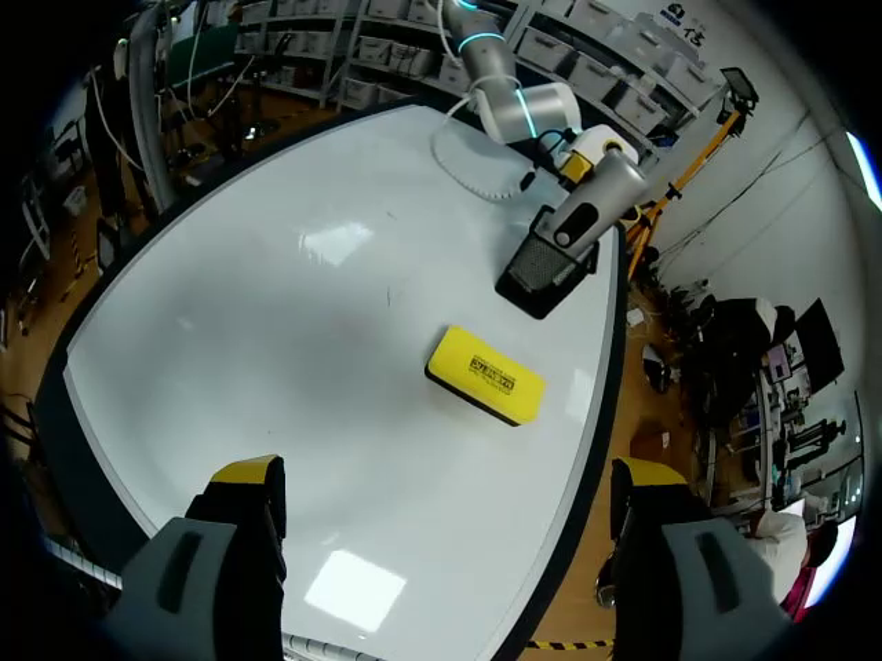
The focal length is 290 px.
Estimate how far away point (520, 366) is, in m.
0.281
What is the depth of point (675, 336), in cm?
181.1
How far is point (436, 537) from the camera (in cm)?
20.0
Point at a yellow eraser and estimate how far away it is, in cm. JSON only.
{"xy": [487, 375], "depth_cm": 26.7}
